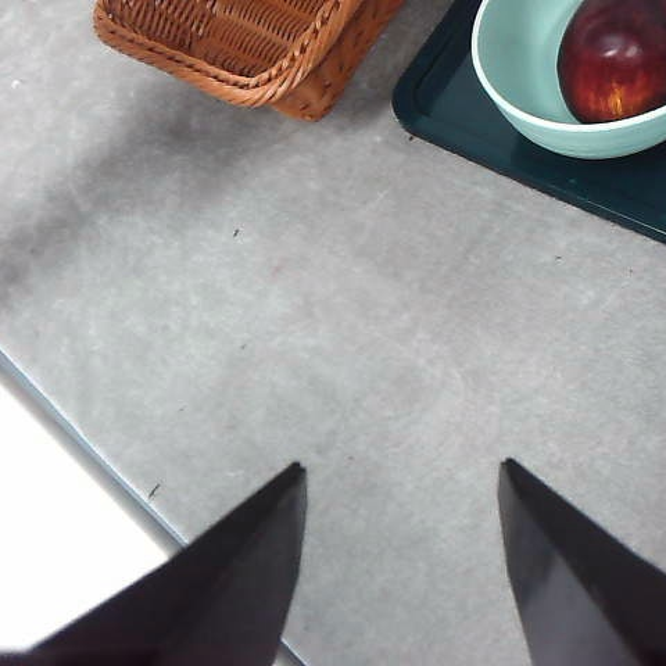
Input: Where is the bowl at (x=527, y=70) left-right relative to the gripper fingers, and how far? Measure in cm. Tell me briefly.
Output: Roughly 6.6 centimeters to the right for the bowl.
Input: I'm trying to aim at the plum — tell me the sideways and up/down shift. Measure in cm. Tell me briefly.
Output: Just 9.6 centimeters to the right and 8.5 centimeters up.
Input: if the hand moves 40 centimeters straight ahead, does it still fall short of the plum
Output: no
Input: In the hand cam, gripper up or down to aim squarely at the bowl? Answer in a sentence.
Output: Move the hand up.
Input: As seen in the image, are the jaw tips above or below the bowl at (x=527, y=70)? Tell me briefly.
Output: The jaw tips appear below the bowl at (x=527, y=70) in the image.
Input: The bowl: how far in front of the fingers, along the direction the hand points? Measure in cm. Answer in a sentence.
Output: The bowl is 24.8 centimeters ahead.
